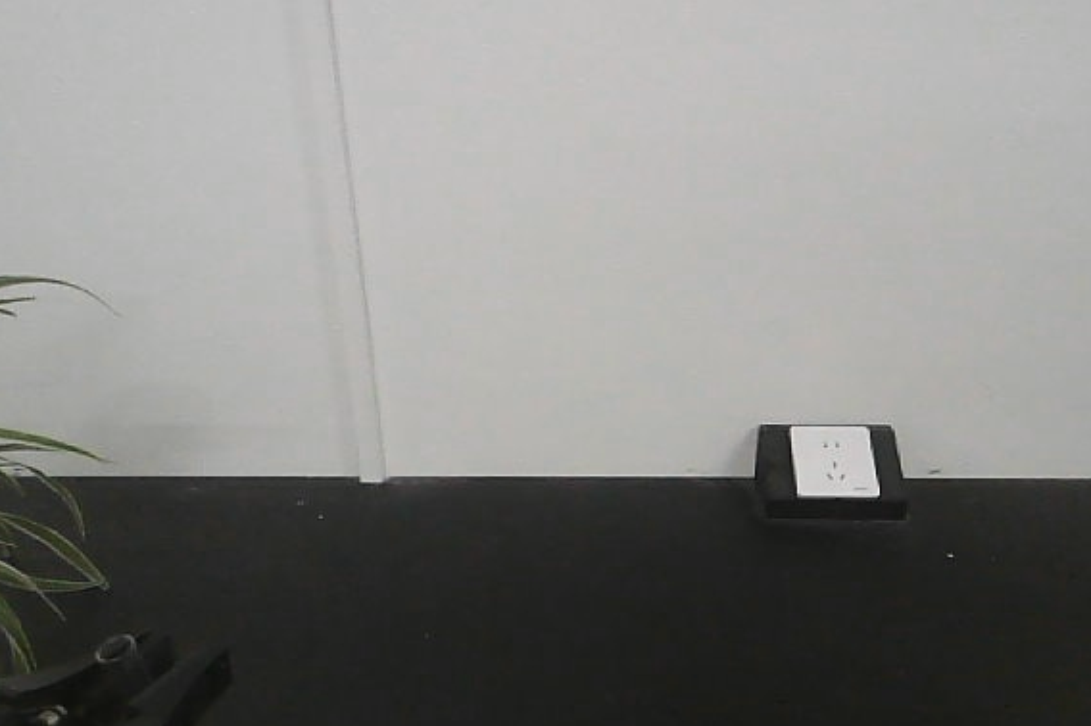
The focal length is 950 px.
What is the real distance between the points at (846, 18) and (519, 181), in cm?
34.4
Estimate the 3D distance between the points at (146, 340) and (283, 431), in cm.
17.1
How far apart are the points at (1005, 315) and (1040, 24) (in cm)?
28.5
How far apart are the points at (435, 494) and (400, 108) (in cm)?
40.8
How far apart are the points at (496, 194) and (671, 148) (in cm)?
17.9
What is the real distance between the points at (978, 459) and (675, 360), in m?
0.369
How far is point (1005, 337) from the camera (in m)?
1.013
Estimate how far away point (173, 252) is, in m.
0.983
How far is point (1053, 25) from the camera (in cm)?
88.1
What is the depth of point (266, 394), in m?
1.046
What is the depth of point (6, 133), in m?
0.919
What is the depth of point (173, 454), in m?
1.085
